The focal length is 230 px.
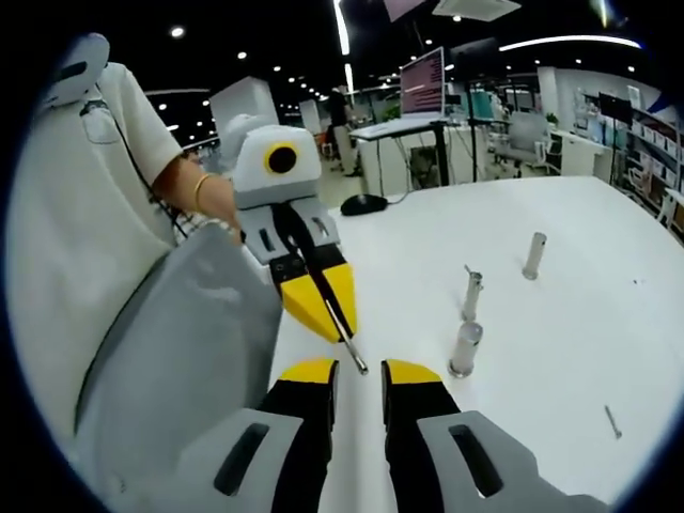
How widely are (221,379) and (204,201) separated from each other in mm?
233

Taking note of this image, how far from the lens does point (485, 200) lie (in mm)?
446

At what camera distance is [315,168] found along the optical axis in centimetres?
17.6

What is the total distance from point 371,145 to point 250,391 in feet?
6.540

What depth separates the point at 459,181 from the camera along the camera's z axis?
74.79 inches

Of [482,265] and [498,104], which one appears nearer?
[482,265]

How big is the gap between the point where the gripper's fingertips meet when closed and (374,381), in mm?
92

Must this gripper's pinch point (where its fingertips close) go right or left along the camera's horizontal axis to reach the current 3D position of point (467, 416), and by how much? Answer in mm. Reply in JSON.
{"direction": "right", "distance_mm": 33}

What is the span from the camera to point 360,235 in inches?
16.86

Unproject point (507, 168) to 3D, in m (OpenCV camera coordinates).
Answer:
(1.970, -1.193, 2.239)

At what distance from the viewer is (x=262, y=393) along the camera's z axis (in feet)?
0.768

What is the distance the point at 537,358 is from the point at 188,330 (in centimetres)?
37.8

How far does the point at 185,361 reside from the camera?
178 millimetres

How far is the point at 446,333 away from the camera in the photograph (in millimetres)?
221

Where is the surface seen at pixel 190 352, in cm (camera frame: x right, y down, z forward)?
(-18.1, 10.1, 18.9)

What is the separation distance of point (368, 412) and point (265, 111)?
4.548 metres

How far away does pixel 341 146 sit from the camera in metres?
3.387

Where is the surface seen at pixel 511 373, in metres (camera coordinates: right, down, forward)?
(0.153, 0.109, 0.160)

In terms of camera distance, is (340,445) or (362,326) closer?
(340,445)

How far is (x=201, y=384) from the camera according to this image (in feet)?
0.594

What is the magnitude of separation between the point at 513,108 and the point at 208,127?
7.268 meters

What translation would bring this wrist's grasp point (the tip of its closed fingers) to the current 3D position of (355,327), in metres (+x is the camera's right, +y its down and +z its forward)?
(-0.003, -0.021, 0.008)

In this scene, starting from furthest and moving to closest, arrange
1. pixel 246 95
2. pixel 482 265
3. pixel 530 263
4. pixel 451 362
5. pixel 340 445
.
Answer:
pixel 246 95, pixel 482 265, pixel 530 263, pixel 451 362, pixel 340 445

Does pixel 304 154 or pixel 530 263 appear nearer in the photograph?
pixel 304 154

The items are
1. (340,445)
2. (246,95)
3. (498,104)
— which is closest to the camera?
(340,445)

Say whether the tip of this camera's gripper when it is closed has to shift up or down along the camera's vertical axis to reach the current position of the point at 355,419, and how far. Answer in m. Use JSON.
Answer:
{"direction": "down", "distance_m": 0.081}

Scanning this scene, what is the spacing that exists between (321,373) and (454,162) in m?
2.184
